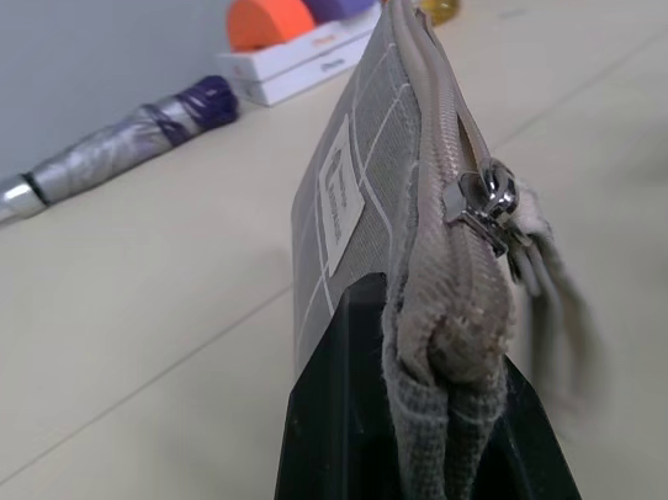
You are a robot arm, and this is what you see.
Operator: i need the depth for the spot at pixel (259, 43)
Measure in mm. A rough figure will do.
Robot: around 540mm
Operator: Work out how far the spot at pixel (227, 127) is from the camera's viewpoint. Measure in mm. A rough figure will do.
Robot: around 524mm
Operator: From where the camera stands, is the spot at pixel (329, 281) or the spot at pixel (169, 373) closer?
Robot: the spot at pixel (329, 281)
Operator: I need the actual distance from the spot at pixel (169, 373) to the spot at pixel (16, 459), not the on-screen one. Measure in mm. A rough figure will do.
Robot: around 68mm
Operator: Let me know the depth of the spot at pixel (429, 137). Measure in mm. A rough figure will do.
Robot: around 92mm
